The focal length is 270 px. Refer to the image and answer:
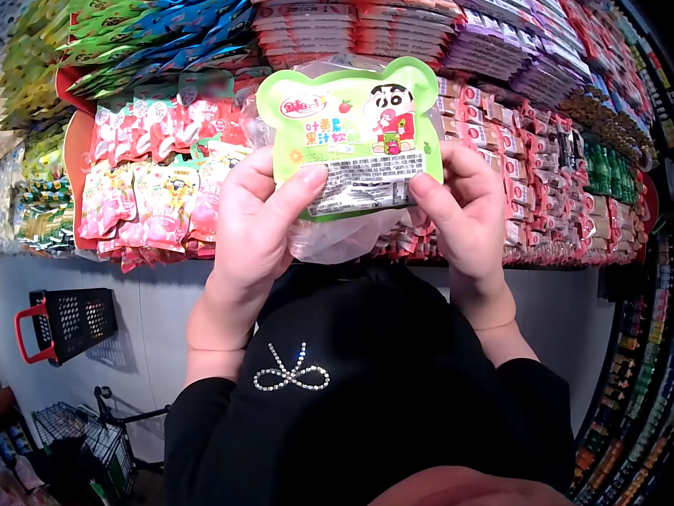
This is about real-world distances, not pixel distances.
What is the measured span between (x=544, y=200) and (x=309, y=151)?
0.37 meters

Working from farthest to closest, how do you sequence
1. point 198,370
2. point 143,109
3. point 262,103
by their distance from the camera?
point 143,109 > point 198,370 > point 262,103

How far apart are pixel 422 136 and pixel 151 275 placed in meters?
1.70

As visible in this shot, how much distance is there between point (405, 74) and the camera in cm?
12.1

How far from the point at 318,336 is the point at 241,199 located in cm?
13.7

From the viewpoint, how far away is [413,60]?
11.4cm

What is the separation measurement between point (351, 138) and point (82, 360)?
2.60m

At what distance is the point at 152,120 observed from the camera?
273mm

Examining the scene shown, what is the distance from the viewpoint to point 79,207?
10.60 inches

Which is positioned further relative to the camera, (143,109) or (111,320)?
(111,320)

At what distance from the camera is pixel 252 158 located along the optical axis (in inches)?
5.73

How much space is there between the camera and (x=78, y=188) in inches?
10.47

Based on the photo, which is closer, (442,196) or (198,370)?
(442,196)

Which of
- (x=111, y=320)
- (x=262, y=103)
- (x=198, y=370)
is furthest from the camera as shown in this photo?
(x=111, y=320)

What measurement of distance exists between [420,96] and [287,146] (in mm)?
80

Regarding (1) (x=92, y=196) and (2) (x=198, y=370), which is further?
(1) (x=92, y=196)

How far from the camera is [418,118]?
131 mm

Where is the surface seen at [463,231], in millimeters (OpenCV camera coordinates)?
(73, -13, 143)

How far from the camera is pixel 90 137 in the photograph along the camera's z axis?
0.26m

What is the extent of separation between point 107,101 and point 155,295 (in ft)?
4.62

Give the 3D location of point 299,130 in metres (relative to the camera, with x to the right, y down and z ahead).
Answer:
(-0.018, -0.065, 0.132)

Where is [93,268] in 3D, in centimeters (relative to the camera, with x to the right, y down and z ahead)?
(-169.5, 9.5, 130.8)

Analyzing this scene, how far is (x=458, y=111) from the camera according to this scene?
318 mm
